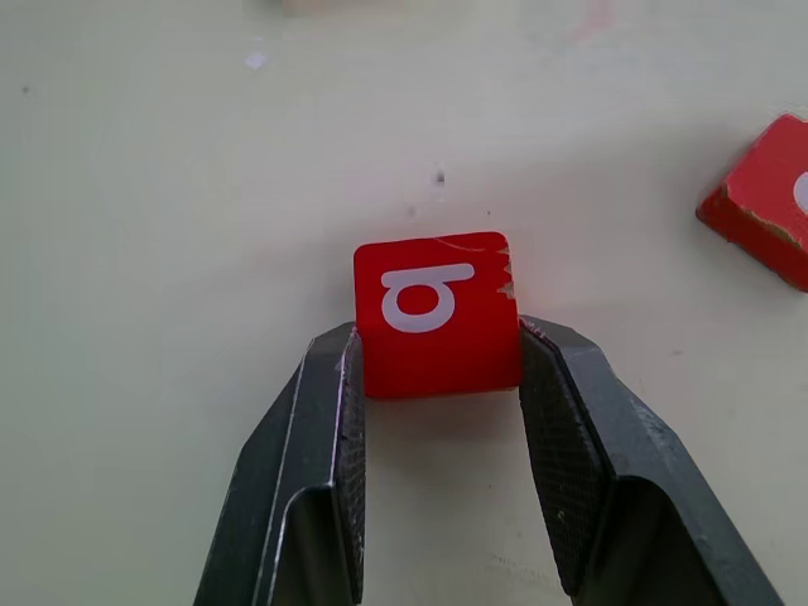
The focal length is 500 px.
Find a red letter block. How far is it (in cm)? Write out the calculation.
Pixel: (436, 303)
Edge pixels: (357, 323), (515, 308)
Apparent size = √((515 - 357)² + (323 - 308)²) = 159 px
True size ≈ 3.0 cm
Distance = focal length · true size / apparent size = 500 · 3.0 / 159 = 9.4 cm
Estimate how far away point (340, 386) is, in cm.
7.2
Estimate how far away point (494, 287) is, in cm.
9.6
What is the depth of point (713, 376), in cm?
9.9
